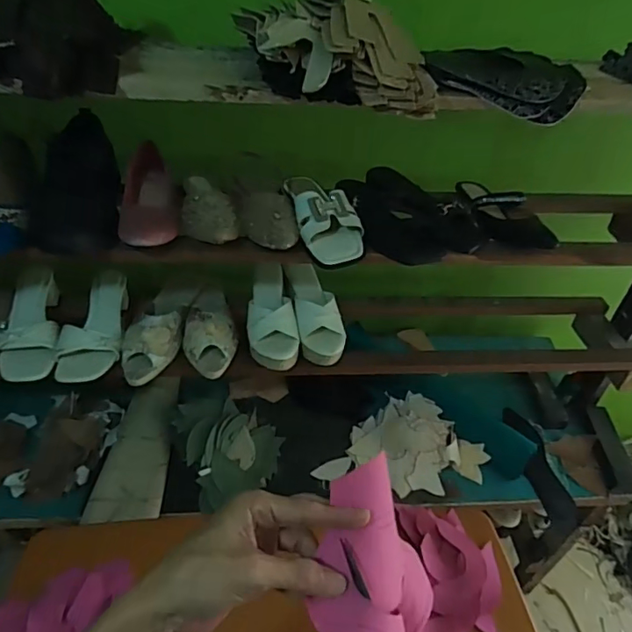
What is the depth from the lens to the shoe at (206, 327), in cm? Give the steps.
Opposite edges: (219, 287), (206, 378)
Actual span parallel to the image plane ~ 16.0 cm
Span in pixels = sqrt((219 - 206)**2 + (378 - 287)**2) = 92 px
Focal length ~ 520 px
Distance = focal length * actual span / span in pixels = 520 * 16.0 / 92 = 90.4 cm
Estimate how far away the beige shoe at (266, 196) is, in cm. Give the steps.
Opposite edges: (245, 151), (278, 250)
Actual span parallel to the image plane ~ 15.4 cm
Span in pixels = sqrt((278 - 245)**2 + (250 - 151)**2) = 104 px
Distance = focal length * actual span / span in pixels = 520 * 15.4 / 104 = 77.0 cm
